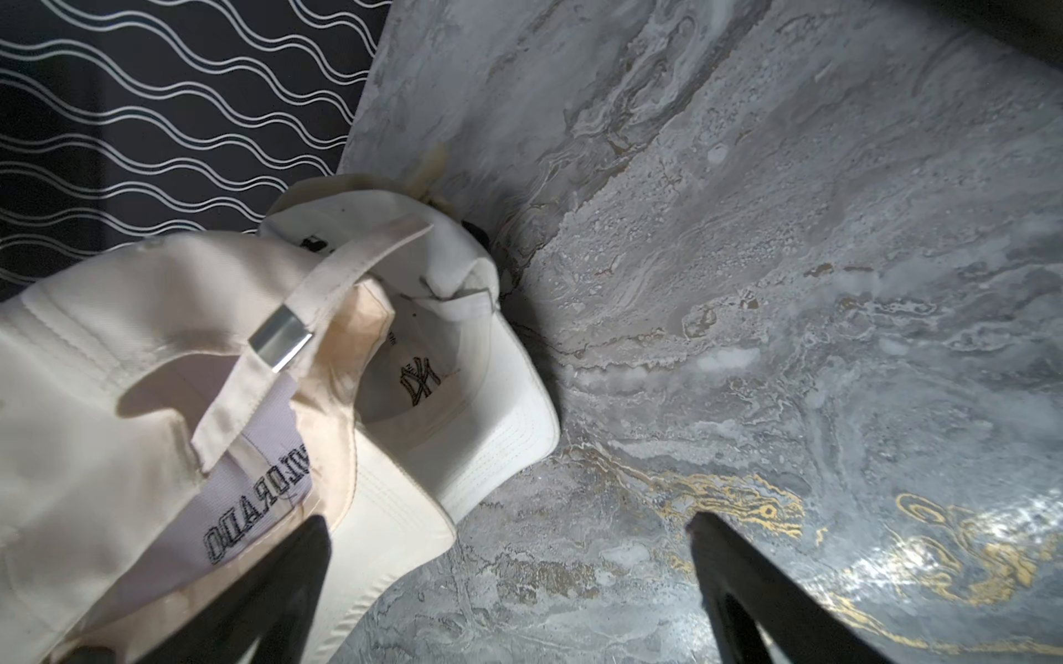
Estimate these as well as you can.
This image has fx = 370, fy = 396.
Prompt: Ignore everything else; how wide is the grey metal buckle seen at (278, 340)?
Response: 2.2 cm

